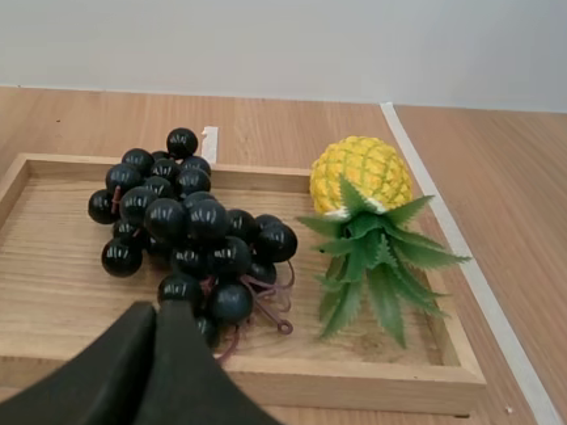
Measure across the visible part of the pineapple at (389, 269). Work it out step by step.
Actual size ≈ 11.6 cm
Edges: (363, 137), (404, 345)
Size in the image = √((404 − 363)² + (345 − 137)²) = 212 px
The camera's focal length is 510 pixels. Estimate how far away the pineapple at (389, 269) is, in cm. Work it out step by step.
Distance = focal length × actual size / size in the image = 510 × 11.6 / 212 = 27.9 cm
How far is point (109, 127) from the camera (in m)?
0.428
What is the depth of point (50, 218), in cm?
31.7
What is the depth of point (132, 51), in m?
0.457
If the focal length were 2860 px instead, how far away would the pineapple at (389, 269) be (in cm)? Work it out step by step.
Distance = focal length × actual size / size in the image = 2860 × 11.6 / 212 = 156.5 cm
